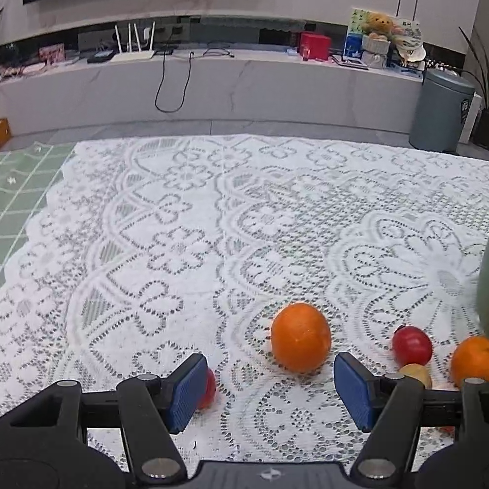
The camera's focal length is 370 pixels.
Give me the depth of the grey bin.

Somewhere near 1.464 m.

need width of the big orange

About 0.042 m.

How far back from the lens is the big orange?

That's 0.242 m.

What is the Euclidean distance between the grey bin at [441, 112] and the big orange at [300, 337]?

Somewhere around 1.650 m.

